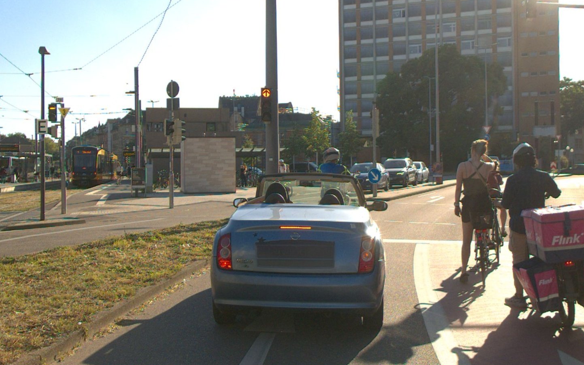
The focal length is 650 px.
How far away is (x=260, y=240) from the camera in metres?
5.89

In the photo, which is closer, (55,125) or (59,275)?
(59,275)

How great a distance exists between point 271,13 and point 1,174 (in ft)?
176

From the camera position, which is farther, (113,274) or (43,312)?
(113,274)

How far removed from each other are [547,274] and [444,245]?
6.37m

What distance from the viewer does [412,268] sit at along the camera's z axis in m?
9.67

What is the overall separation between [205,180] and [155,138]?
28945 millimetres

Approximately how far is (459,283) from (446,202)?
1651 cm

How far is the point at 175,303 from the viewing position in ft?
23.8

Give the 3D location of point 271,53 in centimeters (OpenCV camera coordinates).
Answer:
(-51, -309, 1635)

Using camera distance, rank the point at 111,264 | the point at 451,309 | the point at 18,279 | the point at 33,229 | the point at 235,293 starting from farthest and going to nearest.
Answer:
the point at 33,229 > the point at 111,264 > the point at 18,279 > the point at 451,309 > the point at 235,293

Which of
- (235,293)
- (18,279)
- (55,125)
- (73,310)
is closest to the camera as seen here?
(235,293)

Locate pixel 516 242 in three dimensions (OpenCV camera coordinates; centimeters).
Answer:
(247, 64, 722)

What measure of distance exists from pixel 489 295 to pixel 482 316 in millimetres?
1107

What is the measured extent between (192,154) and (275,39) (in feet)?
61.4

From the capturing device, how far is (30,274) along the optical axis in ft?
26.5

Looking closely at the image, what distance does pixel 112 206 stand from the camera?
2506 cm

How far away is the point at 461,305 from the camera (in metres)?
7.29

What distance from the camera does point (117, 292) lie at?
7059 millimetres

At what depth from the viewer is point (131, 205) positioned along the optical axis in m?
25.6

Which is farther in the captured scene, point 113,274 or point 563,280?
point 113,274

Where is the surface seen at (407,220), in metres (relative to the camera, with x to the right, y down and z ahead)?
(3.11, 0.97, 17.63)

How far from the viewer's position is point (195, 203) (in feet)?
86.6
